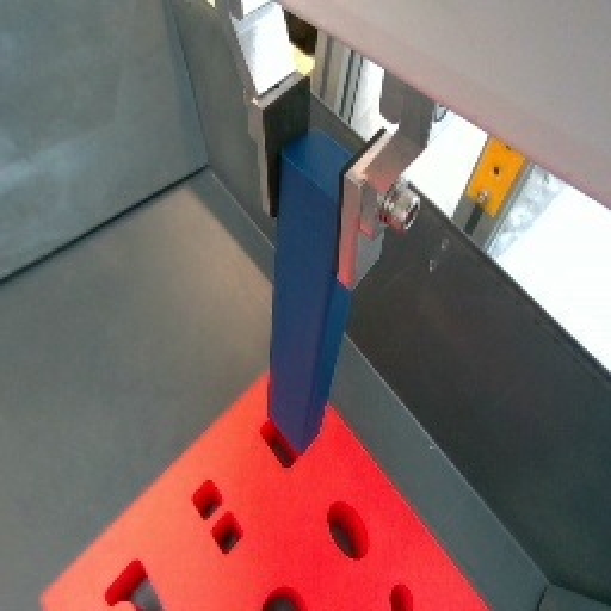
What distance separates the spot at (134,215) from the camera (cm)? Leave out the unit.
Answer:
47.4
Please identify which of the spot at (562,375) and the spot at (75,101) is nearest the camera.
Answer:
spot at (562,375)
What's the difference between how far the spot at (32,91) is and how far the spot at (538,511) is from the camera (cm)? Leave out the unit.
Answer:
8.4
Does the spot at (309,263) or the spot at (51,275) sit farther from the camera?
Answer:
spot at (51,275)
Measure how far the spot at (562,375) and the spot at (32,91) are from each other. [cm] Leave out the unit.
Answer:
56.8
